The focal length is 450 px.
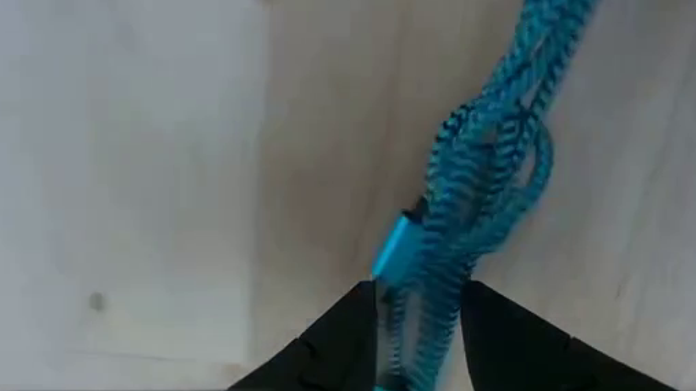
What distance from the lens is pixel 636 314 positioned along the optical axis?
11.9 cm

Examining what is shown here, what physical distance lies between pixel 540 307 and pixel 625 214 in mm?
33

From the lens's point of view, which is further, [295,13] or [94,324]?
[94,324]

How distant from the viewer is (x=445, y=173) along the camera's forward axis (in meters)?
0.100

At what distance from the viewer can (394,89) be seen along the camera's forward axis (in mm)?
99

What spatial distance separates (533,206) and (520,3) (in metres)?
0.046

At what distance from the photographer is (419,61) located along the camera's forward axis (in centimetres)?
9.7

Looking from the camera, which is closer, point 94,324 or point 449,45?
point 449,45

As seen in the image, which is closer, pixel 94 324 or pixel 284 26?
pixel 284 26

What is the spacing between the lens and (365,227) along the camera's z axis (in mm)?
109

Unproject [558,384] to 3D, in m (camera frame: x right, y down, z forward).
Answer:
(0.029, 0.026, 0.058)

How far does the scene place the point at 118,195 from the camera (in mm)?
106

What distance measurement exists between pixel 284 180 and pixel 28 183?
0.189 feet

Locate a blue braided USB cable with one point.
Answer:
(482, 173)

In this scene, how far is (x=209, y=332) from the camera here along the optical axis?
0.118 metres

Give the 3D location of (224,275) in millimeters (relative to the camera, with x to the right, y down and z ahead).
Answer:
(-31, 20, 113)

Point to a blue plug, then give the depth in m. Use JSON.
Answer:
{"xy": [400, 247], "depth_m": 0.105}

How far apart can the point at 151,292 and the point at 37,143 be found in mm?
42

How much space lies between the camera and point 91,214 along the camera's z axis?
107 mm
